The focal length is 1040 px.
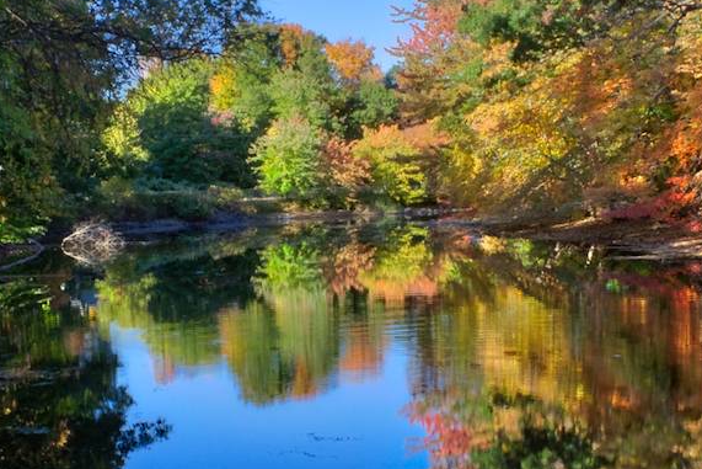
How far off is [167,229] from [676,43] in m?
28.4

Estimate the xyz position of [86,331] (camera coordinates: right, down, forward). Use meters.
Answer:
(-4.93, 1.81, 19.21)

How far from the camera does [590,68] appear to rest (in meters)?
30.3

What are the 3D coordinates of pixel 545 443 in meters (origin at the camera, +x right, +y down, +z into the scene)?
(1.96, 2.11, 10.57)

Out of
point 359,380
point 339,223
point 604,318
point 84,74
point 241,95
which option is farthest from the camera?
point 241,95

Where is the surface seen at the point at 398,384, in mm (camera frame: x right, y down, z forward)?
(636, 2010, 13935)

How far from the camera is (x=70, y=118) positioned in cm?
923

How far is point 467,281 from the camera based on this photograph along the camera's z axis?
24.7 metres

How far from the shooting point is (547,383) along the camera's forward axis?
13456 mm

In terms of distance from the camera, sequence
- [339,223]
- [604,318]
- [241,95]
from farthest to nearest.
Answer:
[241,95] > [339,223] > [604,318]

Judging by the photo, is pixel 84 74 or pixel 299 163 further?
pixel 299 163

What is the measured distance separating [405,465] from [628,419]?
9.00 feet

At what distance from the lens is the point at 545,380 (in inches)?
536

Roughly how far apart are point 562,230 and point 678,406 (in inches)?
1100

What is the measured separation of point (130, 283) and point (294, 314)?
27.7ft

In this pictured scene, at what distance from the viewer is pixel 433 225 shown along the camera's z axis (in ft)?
155

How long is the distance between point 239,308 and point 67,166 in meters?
10.0

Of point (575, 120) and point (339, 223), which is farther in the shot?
point (339, 223)

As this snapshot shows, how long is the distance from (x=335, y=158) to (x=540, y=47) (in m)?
36.4

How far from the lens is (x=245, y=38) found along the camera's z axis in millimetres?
10182

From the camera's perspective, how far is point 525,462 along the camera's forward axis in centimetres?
998

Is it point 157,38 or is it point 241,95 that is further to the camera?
point 241,95

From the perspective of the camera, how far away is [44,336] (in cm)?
1842
